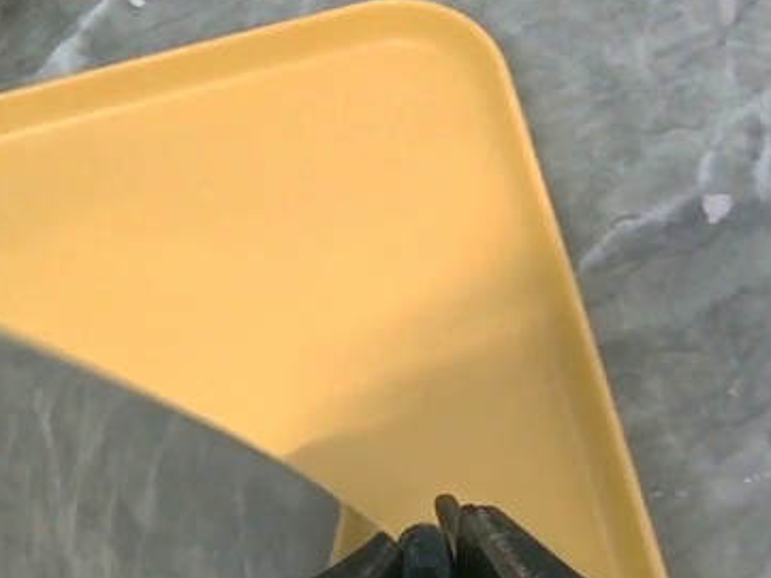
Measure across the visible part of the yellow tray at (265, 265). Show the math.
Actual span ≈ 13.7 cm
Edges: (176, 407), (389, 1)
Span in pixels = √((389 - 176)² + (407 - 1)²) = 458 px
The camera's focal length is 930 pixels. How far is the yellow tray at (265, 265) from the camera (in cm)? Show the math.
Depth = focal length · actual span / span in pixels = 930 · 13.7 / 458 = 27.8 cm
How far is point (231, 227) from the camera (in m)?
0.27
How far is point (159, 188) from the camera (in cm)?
27.4
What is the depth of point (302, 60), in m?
0.28
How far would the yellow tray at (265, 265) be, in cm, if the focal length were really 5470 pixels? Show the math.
Depth = focal length · actual span / span in pixels = 5470 · 13.7 / 458 = 163.6 cm
